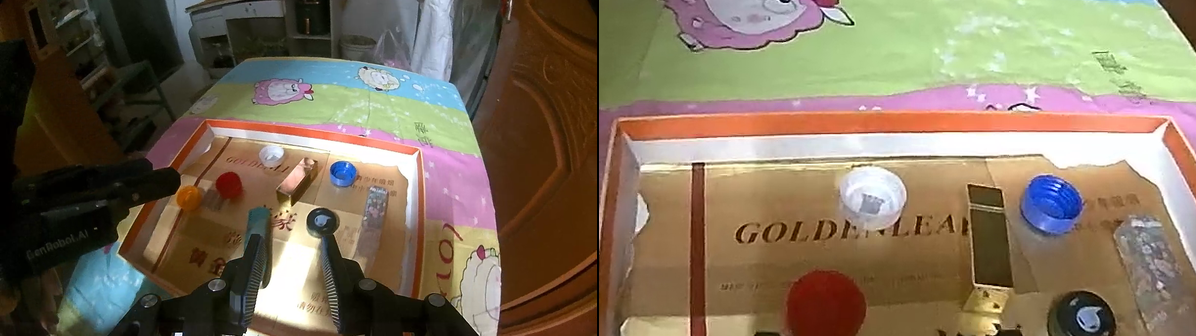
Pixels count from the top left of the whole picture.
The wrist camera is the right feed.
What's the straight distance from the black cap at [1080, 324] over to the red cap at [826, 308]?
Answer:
108 millimetres
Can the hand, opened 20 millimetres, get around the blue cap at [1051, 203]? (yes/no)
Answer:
no
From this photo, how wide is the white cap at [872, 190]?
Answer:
31 millimetres
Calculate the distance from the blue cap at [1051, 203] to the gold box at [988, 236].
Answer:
50 millimetres
